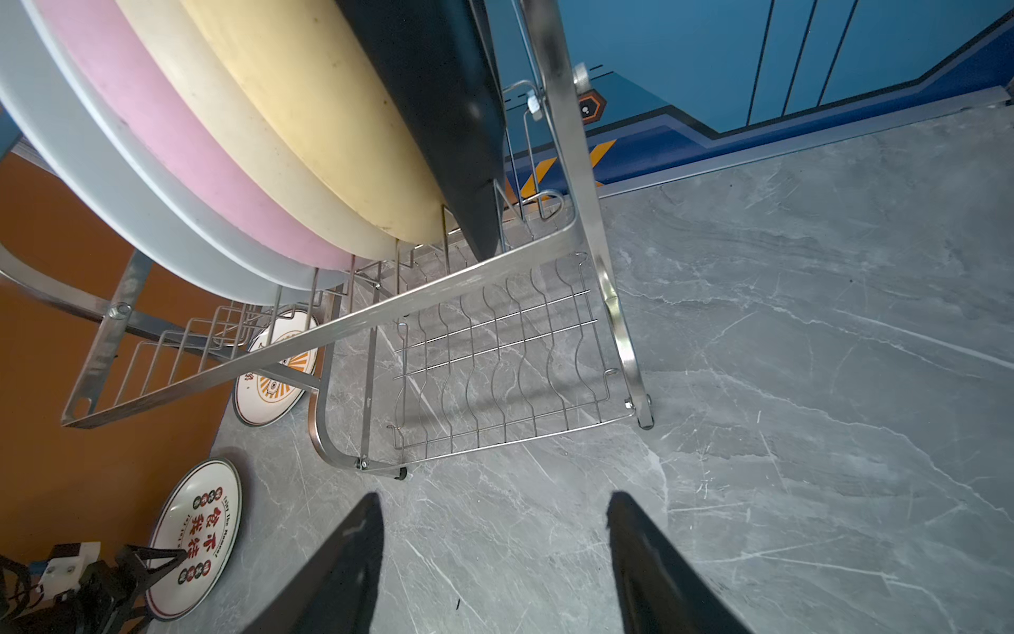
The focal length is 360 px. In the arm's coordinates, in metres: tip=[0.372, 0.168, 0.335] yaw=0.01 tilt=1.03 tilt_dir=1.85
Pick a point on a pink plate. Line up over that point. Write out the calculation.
Pink plate: at (90, 25)
Where the gripper would land: (623, 514)
Error right in the image ≈ -0.071 m
Error up in the image ≈ 0.105 m
Image right, in the arm's axes = (cos(yaw), sin(yaw)) = (cos(0.01), sin(0.01)) = (1.000, 0.010)
Image up, in the arm's axes = (-sin(yaw), cos(yaw)) = (-0.010, 1.000)
Move = error right * image right + error up * image up = -0.071 * (1.000, 0.010) + 0.105 * (-0.010, 1.000) = (-0.072, 0.104) m
New position = tip + move = (0.372, 0.168) + (-0.072, 0.104) = (0.300, 0.272) m
Distance to move = sqrt((-0.072)^2 + 0.104^2) = 0.126 m
Already lined up (within 0.02 m)? 0.126 >= 0.02, so no
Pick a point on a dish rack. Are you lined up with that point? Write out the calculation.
Dish rack: at (501, 368)
Where the gripper would land: (623, 514)
Error right in the image ≈ -0.126 m
Error up in the image ≈ 0.161 m
Image right, in the arm's axes = (cos(yaw), sin(yaw)) = (cos(0.01), sin(0.01)) = (1.000, 0.010)
Image up, in the arm's axes = (-sin(yaw), cos(yaw)) = (-0.010, 1.000)
Move = error right * image right + error up * image up = -0.126 * (1.000, 0.010) + 0.161 * (-0.010, 1.000) = (-0.128, 0.160) m
New position = tip + move = (0.372, 0.168) + (-0.128, 0.160) = (0.244, 0.328) m
Distance to move = sqrt((-0.128)^2 + 0.160^2) = 0.205 m
Lined up (within 0.02 m)? 0.205 >= 0.02, so no
